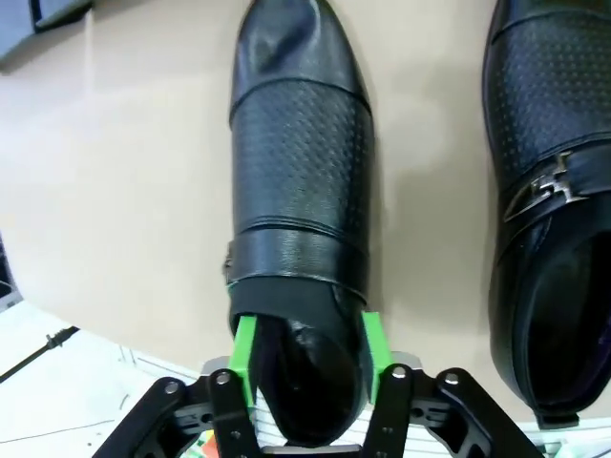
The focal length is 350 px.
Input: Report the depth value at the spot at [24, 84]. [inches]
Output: Around 11.3 inches.
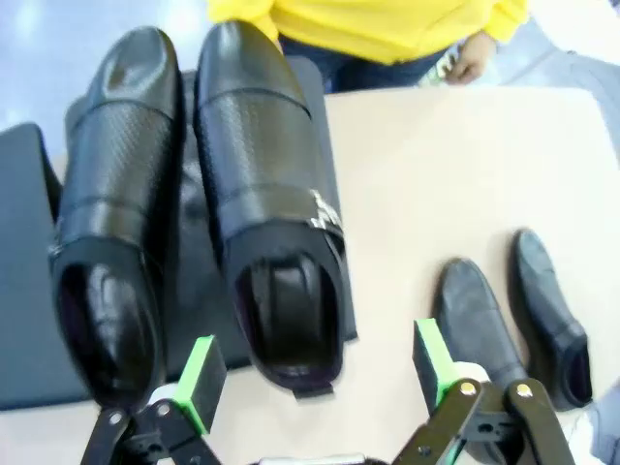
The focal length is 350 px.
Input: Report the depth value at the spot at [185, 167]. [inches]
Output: Around 9.9 inches.
